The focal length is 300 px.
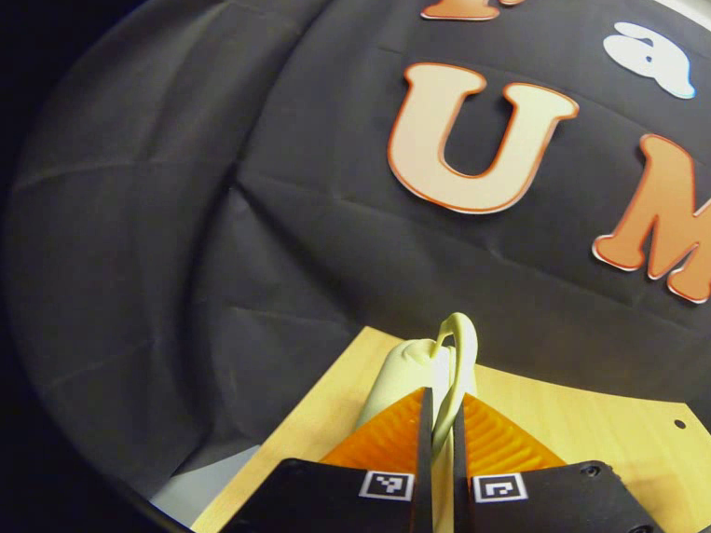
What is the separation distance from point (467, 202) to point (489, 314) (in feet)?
0.999

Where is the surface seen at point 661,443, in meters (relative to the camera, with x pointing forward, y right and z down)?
(0.335, 0.764, 0.589)

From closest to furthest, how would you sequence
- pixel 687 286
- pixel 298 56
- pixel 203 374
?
pixel 687 286 → pixel 298 56 → pixel 203 374

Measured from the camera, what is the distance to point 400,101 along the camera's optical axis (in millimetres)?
578

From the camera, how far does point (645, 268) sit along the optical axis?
16.64 inches

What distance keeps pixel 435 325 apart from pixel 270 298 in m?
0.440

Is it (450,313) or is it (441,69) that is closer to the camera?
(441,69)

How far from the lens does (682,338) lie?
40.6cm

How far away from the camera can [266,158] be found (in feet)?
2.236

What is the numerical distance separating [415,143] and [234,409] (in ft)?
3.320

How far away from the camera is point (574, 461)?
1.256 feet

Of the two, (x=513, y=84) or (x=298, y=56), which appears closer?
(x=513, y=84)

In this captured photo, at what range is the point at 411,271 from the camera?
2.271ft

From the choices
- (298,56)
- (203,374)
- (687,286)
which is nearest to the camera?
(687,286)

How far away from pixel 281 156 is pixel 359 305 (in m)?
0.475

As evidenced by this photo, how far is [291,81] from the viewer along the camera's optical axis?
0.607 meters

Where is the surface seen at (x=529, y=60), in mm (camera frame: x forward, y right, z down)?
(411, 322, -514)

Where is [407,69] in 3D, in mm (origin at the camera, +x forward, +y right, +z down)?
(537, 77, -508)

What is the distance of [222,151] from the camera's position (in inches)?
23.58

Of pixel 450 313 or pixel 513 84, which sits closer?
pixel 513 84

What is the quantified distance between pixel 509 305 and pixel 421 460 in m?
0.629

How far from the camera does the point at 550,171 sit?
47.4 cm

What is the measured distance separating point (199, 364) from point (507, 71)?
111.5cm
